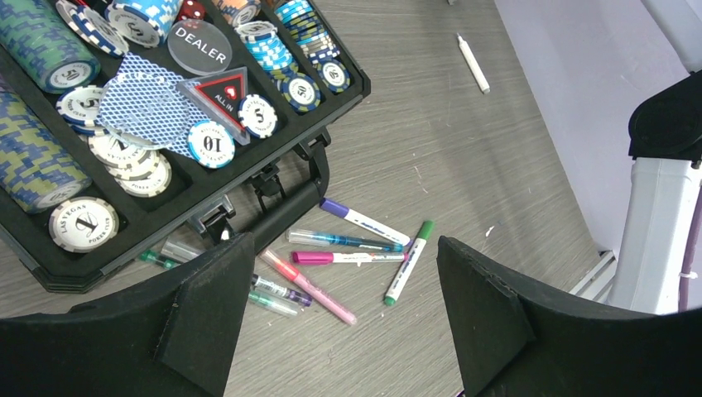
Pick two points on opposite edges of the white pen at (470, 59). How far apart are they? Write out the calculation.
Real span: about 11.4 cm
Edge pixels: (457, 33), (487, 93)
Apparent span = sqrt((487 - 457)^2 + (93 - 33)^2) = 67 px
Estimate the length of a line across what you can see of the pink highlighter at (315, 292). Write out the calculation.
Real span: about 11.8 cm
Edge pixels: (263, 251), (355, 323)
Apparent span = sqrt((355 - 263)^2 + (323 - 251)^2) = 117 px
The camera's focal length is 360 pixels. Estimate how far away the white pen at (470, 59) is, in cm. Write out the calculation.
Depth = focal length * real span / apparent span = 360 * 11.4 / 67 = 61.3 cm
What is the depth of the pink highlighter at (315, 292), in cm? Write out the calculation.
Depth = focal length * real span / apparent span = 360 * 11.8 / 117 = 36.3 cm
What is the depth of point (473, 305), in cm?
10.7
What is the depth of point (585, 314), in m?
0.07
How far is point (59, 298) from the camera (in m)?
0.25
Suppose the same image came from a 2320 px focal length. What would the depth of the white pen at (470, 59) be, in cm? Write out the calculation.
Depth = focal length * real span / apparent span = 2320 * 11.4 / 67 = 394.7 cm
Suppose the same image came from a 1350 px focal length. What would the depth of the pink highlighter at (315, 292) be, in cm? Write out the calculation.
Depth = focal length * real span / apparent span = 1350 * 11.8 / 117 = 136.2 cm
